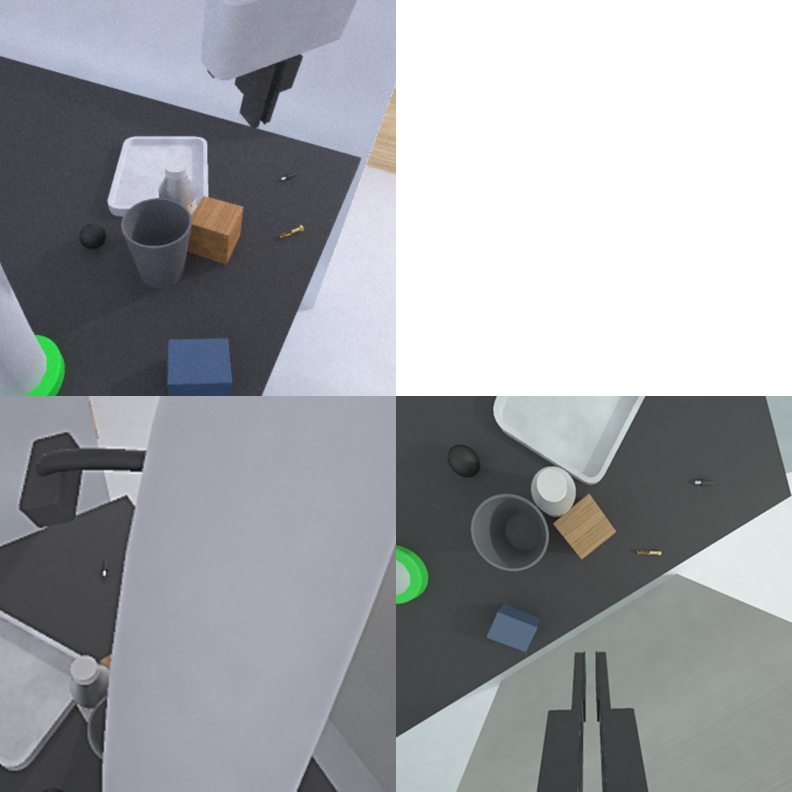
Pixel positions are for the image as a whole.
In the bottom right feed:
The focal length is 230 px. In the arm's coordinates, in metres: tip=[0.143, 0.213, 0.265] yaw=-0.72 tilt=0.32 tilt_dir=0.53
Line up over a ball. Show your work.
Ball: pixel (464, 461)
Where the gripper would land: (573, 576)
Gap right in the image ≈ -0.139 m
Gap up in the image ≈ 0.169 m
Image right, in the arm's axes = (cos(yaw), sin(yaw)) = (cos(-0.72), sin(-0.72)) = (0.752, -0.659)
Image up, in the arm's axes = (-sin(yaw), cos(yaw)) = (0.659, 0.752)
Move = gap right × image right + gap up × image up = -0.139 × (0.752, -0.659) + 0.169 × (0.659, 0.752) = (0.007, 0.219) m
Goal = tip + move = (0.143, 0.213) + (0.007, 0.219) = (0.150, 0.432) m
Distance to move = √(0.007² + 0.219²) = 0.219 m
Lined up to begin with (within 0.02 m)? 0.219 ≥ 0.02, so no
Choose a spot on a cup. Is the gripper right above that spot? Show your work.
Cup: pixel (510, 532)
Where the gripper would land: (573, 576)
Gap right in the image ≈ -0.099 m
Gap up in the image ≈ 0.078 m
Image right, in the arm's axes = (cos(yaw), sin(yaw)) = (cos(-0.72), sin(-0.72)) = (0.752, -0.659)
Image up, in the arm's axes = (-sin(yaw), cos(yaw)) = (0.659, 0.752)
Move = gap right × image right + gap up × image up = -0.099 × (0.752, -0.659) + 0.078 × (0.659, 0.752) = (-0.023, 0.124) m
Goal = tip + move = (0.143, 0.213) + (-0.023, 0.124) = (0.120, 0.337) m
Distance to move = √((-0.023)² + 0.124²) = 0.126 m
Lined up (within 0.02 m)? 0.126 ≥ 0.02, so no
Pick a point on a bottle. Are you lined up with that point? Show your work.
Bottle: pixel (553, 491)
Where the gripper would land: (573, 576)
Gap right in the image ≈ -0.022 m
Gap up in the image ≈ 0.120 m
Image right, in the arm's axes = (cos(yaw), sin(yaw)) = (cos(-0.72), sin(-0.72)) = (0.752, -0.659)
Image up, in the arm's axes = (-sin(yaw), cos(yaw)) = (0.659, 0.752)
Move = gap right × image right + gap up × image up = -0.022 × (0.752, -0.659) + 0.120 × (0.659, 0.752) = (0.063, 0.105) m
Goal = tip + move = (0.143, 0.213) + (0.063, 0.105) = (0.206, 0.318) m
Distance to move = √(0.063² + 0.105²) = 0.122 m
Lined up (within 0.02 m)? 0.122 ≥ 0.02, so no
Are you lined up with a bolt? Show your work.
Bolt: pixel (650, 552)
Where the gripper would land: (573, 576)
Gap right in the image ≈ 0.134 m
Gap up in the image ≈ 0.039 m
Image right, in the arm's axes = (cos(yaw), sin(yaw)) = (cos(-0.72), sin(-0.72)) = (0.752, -0.659)
Image up, in the arm's axes = (-sin(yaw), cos(yaw)) = (0.659, 0.752)
Move = gap right × image right + gap up × image up = 0.134 × (0.752, -0.659) + 0.039 × (0.659, 0.752) = (0.126, -0.059) m
Goal = tip + move = (0.143, 0.213) + (0.126, -0.059) = (0.269, 0.154) m
Distance to move = √(0.126² + (-0.059)²) = 0.139 m
Lined up (within 0.02 m)? 0.139 ≥ 0.02, so no
